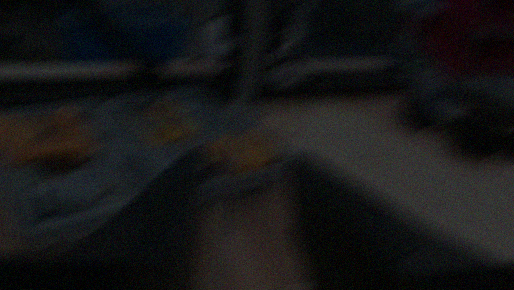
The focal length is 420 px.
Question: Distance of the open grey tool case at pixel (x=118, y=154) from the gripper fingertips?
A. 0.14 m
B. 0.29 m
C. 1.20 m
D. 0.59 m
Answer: B. 0.29 m

